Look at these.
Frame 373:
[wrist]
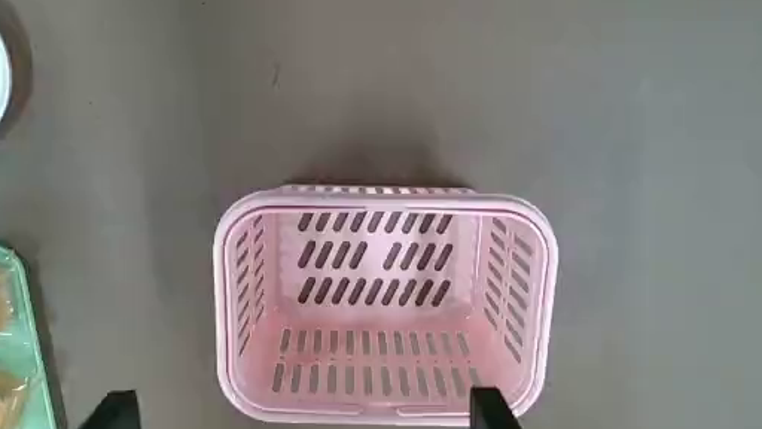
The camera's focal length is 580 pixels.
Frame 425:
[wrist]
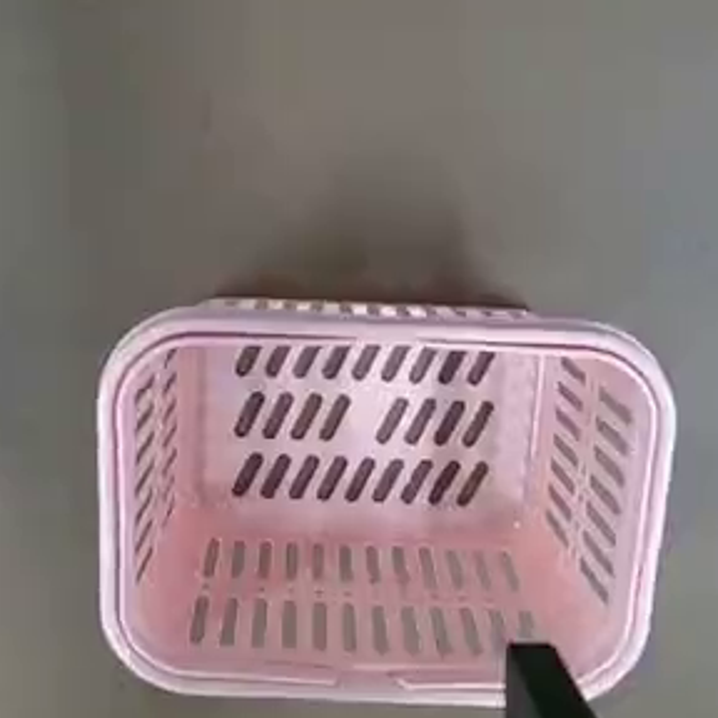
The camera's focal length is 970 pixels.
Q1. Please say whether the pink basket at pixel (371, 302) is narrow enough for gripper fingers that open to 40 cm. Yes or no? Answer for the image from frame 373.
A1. yes

